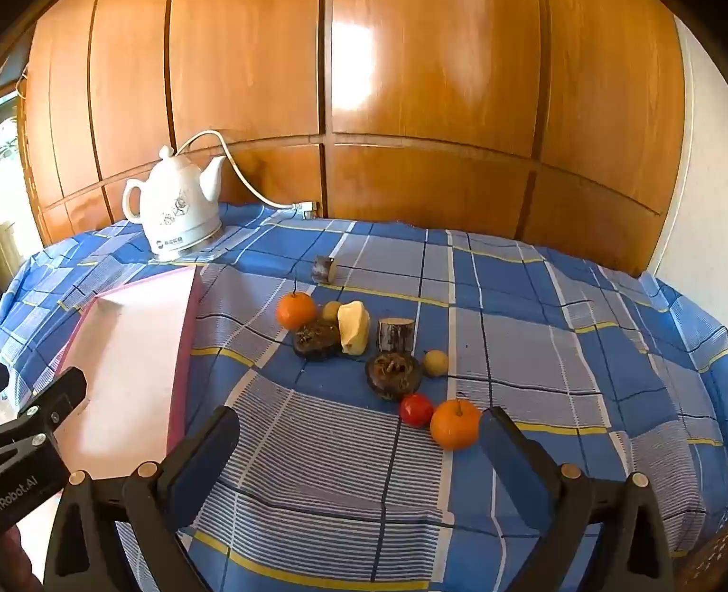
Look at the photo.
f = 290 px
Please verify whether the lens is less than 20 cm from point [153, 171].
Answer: No
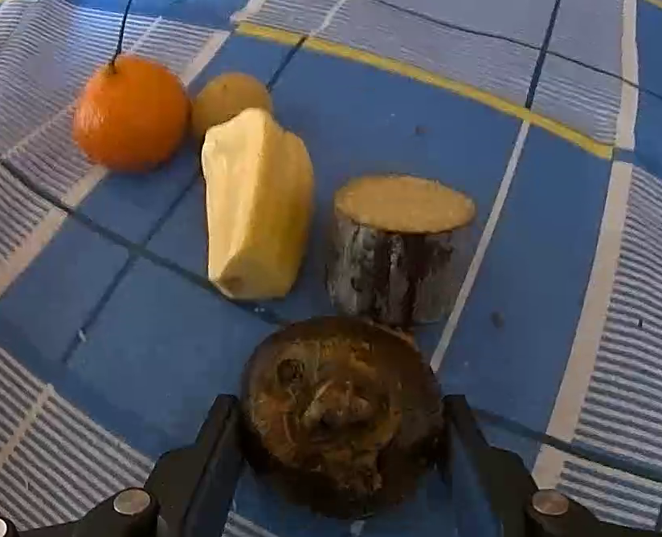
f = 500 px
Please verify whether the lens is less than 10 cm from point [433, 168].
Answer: No
